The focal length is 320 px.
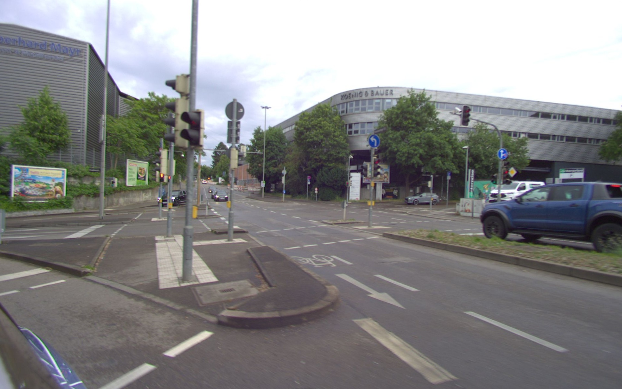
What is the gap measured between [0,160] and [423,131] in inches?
1719

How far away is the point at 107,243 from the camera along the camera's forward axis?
1049cm

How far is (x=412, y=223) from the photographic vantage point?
17854 millimetres

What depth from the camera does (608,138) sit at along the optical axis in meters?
47.8

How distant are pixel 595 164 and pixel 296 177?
51848 millimetres

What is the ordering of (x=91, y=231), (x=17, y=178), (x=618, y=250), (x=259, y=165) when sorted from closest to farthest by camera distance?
(x=618, y=250) < (x=91, y=231) < (x=17, y=178) < (x=259, y=165)

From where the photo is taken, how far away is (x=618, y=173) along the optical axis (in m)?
56.8

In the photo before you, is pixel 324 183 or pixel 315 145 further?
pixel 315 145

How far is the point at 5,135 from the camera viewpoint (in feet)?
106

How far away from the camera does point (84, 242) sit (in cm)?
1063

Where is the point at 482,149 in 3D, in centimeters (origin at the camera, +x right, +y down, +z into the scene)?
(2458, -599, 4505)

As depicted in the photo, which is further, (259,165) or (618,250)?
(259,165)

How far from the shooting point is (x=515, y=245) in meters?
7.90

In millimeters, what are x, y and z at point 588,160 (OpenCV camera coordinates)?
(48415, -5474, 55516)

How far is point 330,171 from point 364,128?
9627 mm

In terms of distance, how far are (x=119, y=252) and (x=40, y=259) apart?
1.73 metres

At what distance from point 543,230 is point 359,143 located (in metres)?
42.6

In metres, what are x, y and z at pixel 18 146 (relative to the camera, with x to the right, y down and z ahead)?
(-23.63, -3.73, 26.52)

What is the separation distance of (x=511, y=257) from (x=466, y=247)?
126 centimetres

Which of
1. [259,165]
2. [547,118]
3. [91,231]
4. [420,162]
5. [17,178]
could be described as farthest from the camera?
[259,165]

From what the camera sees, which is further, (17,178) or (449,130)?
(449,130)

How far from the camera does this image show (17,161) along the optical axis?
28646 mm

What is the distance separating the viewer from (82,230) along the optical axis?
15.6 m
